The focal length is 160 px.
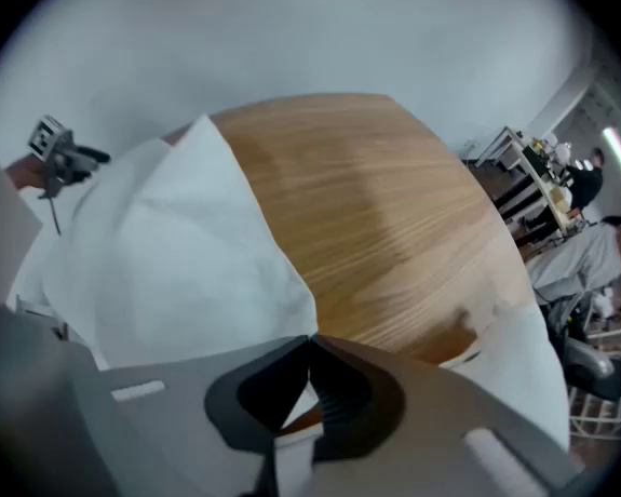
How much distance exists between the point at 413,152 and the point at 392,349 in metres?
0.268

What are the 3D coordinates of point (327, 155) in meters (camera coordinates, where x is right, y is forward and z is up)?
(0.022, 0.190, 0.119)

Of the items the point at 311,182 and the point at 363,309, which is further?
the point at 311,182

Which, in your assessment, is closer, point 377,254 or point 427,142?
point 377,254

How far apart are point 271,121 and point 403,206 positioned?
0.759ft

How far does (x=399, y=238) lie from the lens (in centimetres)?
15.4

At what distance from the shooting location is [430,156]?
210mm

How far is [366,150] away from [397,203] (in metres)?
0.090

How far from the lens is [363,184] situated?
17.6cm

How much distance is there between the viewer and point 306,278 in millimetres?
137

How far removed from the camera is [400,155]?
0.662 feet

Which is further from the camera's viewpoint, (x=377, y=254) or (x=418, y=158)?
(x=418, y=158)

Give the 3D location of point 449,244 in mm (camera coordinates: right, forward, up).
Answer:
(163, 156, 6)

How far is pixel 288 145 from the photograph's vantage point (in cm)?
19.5

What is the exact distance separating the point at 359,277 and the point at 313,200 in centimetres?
8.9

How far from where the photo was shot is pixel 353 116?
233 mm

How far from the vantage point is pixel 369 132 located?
21.7 centimetres
